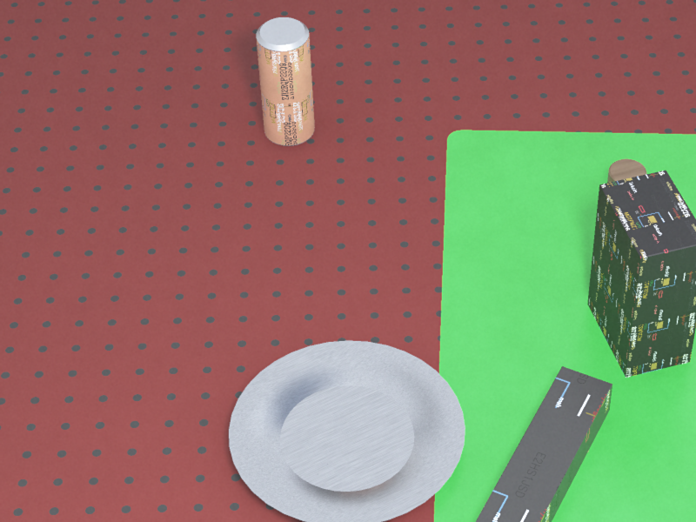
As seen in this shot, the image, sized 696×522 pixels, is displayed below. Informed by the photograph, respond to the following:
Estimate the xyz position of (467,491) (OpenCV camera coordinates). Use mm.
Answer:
(103, 198, 1496)

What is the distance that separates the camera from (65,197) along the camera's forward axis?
1.770m

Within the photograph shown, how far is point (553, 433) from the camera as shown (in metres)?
1.489

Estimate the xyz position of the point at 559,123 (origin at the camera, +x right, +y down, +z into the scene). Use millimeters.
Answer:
(222, -144, 1824)

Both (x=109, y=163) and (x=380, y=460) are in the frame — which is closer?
(x=380, y=460)

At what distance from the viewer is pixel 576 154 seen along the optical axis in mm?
1790

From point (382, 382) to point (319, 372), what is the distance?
2.28 inches

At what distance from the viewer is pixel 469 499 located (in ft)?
4.888

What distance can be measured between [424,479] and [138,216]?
44.3 cm

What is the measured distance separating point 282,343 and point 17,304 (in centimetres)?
26.2

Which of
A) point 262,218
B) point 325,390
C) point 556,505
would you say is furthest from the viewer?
point 262,218

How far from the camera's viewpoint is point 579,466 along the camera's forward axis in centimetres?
150.8

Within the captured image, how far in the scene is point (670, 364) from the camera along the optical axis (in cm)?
158.4

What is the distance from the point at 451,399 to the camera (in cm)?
154.9

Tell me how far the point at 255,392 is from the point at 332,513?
5.96 inches

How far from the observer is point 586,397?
1515mm

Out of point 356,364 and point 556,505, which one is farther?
point 356,364
